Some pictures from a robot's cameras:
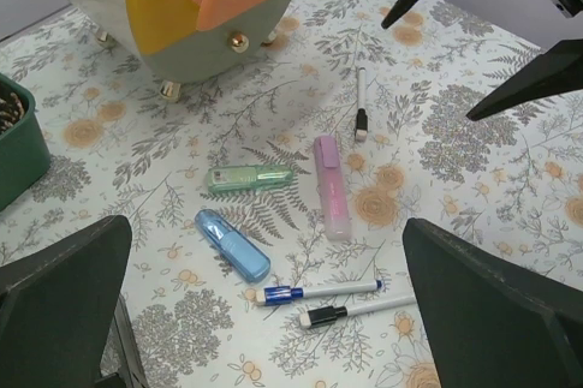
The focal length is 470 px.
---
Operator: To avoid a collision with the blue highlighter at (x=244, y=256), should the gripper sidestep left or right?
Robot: Right
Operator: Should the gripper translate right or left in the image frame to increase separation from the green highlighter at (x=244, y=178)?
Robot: Right
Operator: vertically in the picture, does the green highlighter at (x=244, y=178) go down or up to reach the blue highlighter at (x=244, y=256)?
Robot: Down
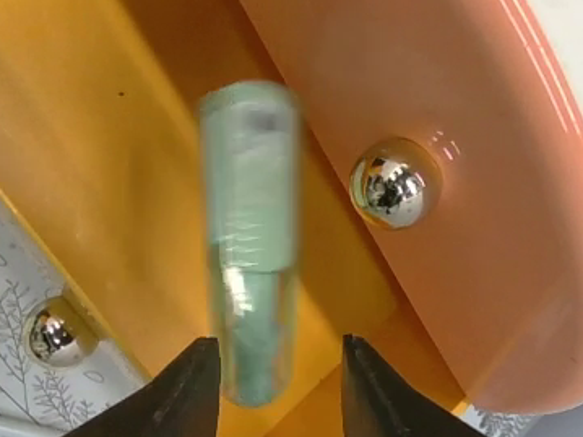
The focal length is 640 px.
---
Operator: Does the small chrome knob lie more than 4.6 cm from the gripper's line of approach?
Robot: Nope
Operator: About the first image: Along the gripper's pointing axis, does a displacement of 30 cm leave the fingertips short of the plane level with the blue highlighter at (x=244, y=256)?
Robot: Nope
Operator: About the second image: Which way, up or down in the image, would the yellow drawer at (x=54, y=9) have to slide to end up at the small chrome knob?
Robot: Down
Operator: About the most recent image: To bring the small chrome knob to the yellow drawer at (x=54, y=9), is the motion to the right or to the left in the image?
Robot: Left
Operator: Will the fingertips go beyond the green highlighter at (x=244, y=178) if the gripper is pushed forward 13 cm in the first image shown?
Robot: Nope
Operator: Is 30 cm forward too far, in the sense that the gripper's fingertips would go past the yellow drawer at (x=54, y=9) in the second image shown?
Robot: Yep
